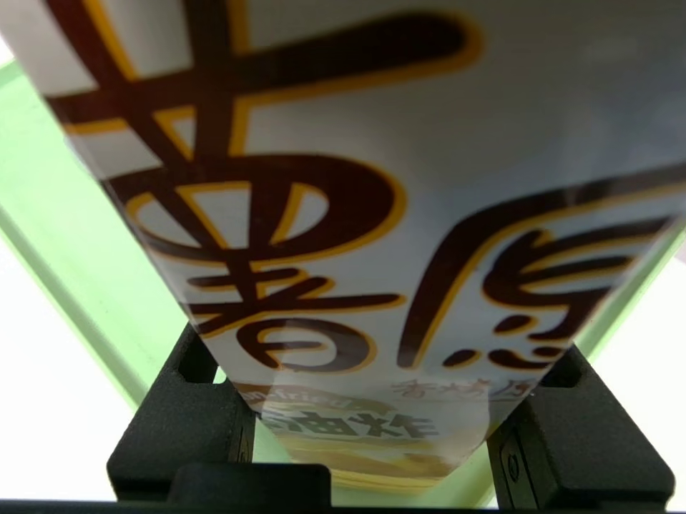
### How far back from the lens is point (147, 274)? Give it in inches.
approx. 9.1 inches

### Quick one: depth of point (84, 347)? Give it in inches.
approx. 8.4 inches

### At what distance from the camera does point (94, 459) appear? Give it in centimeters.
approx. 18.9 centimeters

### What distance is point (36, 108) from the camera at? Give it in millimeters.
approx. 293 millimeters

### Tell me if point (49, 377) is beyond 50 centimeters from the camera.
no

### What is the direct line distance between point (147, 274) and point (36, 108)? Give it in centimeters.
approx. 16.0 centimeters

